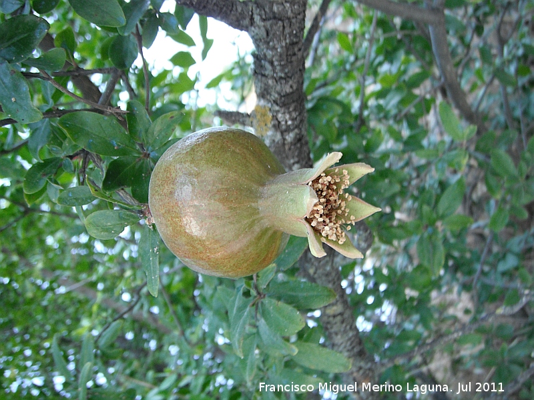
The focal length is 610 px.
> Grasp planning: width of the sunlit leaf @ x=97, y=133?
Around 17 millimetres across.
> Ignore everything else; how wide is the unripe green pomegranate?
Best guess: 60 millimetres.
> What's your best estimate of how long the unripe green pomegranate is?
Roughly 98 millimetres at its longest.
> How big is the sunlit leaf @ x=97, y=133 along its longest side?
Roughly 38 millimetres.
